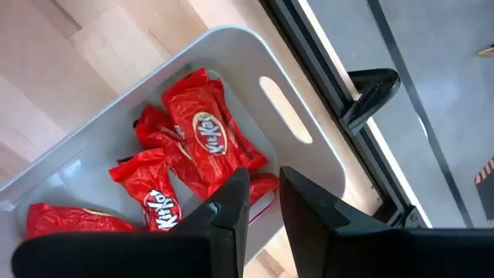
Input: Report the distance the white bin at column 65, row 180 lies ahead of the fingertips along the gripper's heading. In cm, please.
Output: Around 5.6cm forward.
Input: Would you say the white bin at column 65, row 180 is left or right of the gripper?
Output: From what I can see, left.
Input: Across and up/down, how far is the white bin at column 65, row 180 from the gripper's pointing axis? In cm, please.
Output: Shift 13.6cm left and 3.4cm down.
